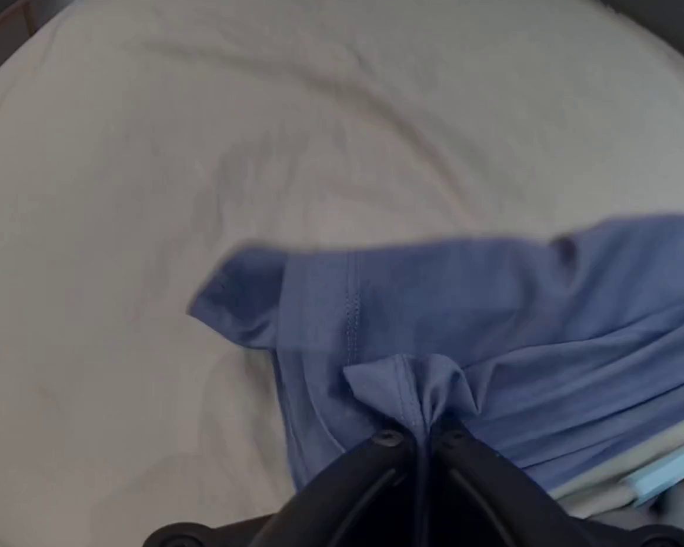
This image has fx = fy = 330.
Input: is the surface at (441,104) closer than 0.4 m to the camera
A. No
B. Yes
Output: B.
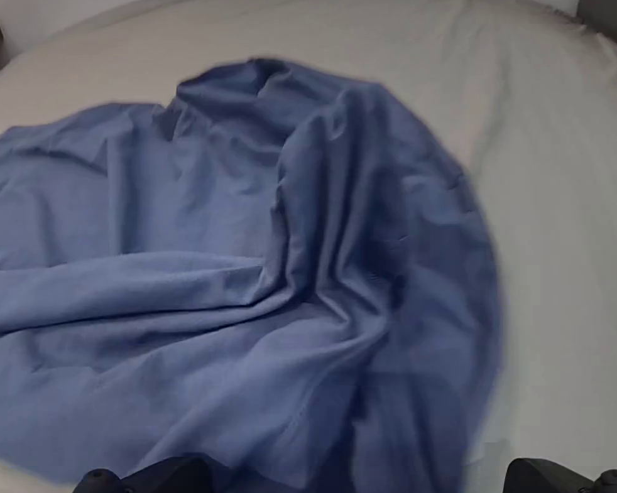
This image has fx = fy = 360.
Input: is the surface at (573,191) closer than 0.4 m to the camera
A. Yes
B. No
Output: A.
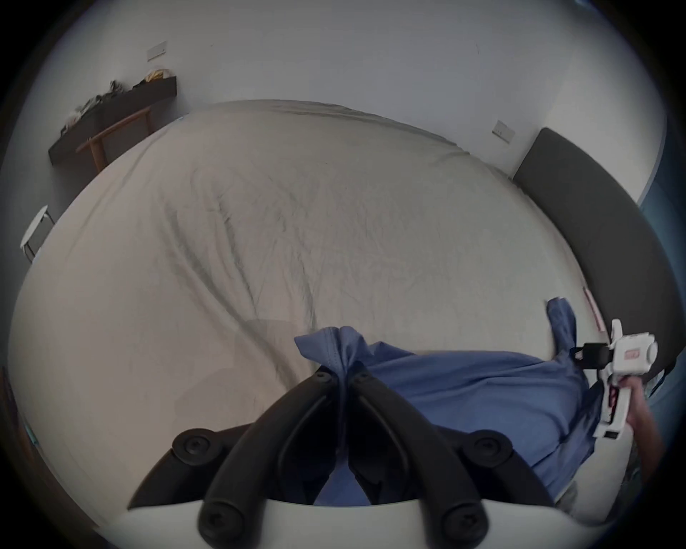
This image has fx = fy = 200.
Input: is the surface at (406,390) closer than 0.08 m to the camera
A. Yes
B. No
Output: B.
